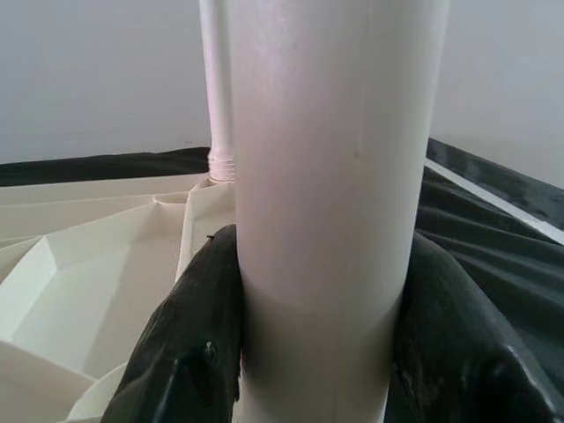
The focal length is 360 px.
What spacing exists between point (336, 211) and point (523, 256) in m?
0.348

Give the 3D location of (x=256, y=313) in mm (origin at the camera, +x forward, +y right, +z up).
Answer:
(69, -5, -21)

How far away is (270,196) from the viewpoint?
2.39 inches

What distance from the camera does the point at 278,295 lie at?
0.065 metres

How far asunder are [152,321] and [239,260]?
0.063 ft

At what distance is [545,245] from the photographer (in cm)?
34.8

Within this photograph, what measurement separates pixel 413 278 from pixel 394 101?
3.3cm

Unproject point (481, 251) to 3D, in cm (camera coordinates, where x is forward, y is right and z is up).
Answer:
(33.9, 19.0, -4.2)

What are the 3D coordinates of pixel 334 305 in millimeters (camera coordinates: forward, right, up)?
(62, 9, -17)

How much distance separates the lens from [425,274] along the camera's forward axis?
6.7 centimetres

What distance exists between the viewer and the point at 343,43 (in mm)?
53

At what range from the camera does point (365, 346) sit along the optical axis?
0.066 metres

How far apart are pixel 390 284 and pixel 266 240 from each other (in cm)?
2.4

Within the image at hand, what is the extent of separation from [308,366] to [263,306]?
0.047 ft

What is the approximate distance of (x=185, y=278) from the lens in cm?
6.8

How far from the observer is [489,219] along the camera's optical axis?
404 millimetres

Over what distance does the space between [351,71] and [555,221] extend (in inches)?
17.89

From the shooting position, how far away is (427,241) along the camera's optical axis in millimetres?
75
